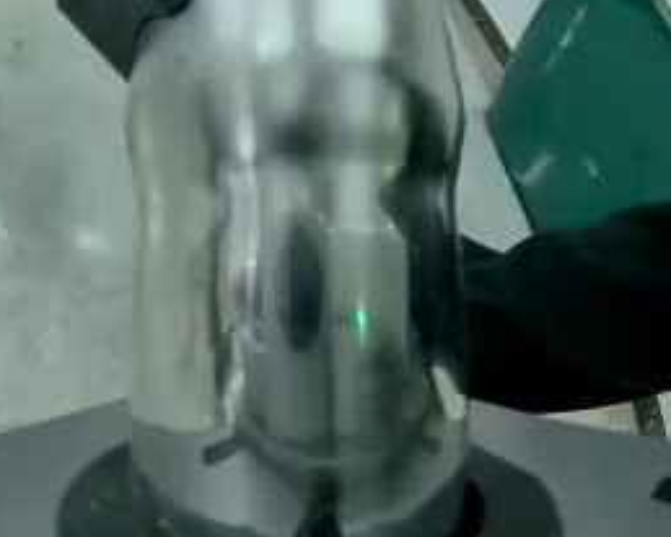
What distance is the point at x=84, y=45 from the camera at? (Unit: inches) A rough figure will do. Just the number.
13
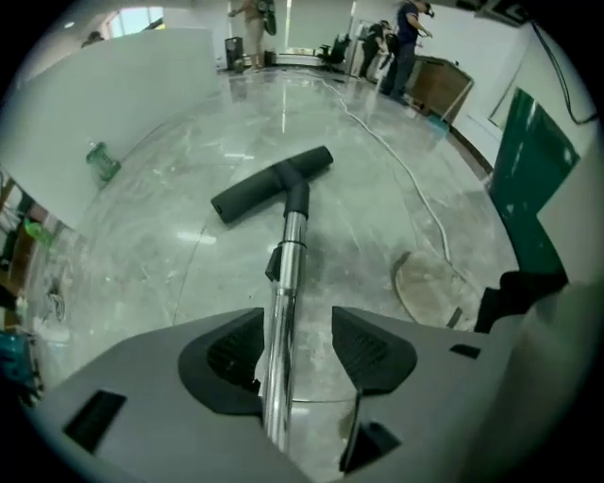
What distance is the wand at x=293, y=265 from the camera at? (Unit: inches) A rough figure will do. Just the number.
7
